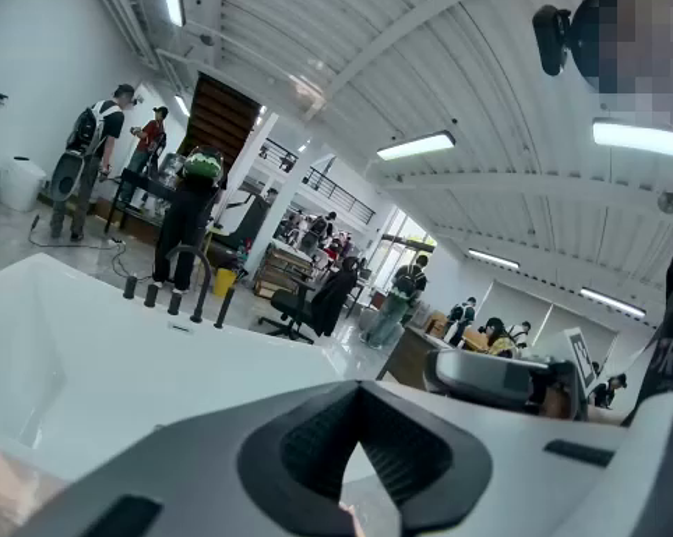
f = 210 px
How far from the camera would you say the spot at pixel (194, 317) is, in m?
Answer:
0.78 m
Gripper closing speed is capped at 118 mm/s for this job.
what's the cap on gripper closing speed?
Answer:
118 mm/s
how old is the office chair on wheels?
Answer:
Can't tell from a photo.
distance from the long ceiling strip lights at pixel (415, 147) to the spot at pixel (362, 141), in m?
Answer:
1.27 m
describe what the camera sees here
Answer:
A tilted view past a gripper of a white basin in a big white workshop-like room, with several people wearing backpacks standing around.
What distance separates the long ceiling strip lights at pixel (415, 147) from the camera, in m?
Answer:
2.05 m
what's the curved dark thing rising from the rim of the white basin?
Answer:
It looks like a faucet spout.
